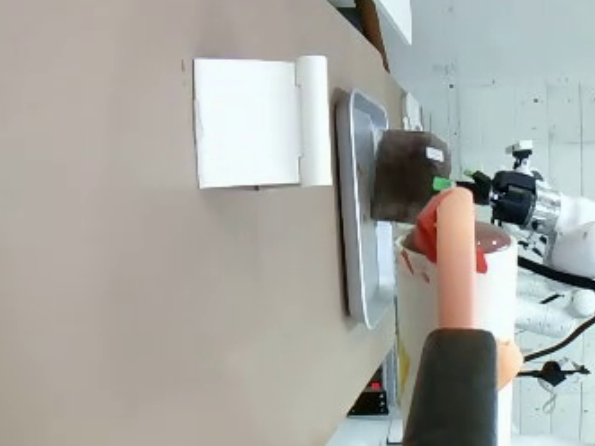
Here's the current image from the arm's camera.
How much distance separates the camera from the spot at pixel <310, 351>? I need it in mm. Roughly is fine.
approximately 763mm
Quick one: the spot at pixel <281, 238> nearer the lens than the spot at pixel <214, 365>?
no
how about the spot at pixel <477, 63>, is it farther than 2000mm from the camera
yes
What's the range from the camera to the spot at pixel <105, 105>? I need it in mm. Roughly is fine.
approximately 390mm
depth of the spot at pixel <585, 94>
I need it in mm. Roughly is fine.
approximately 3513mm
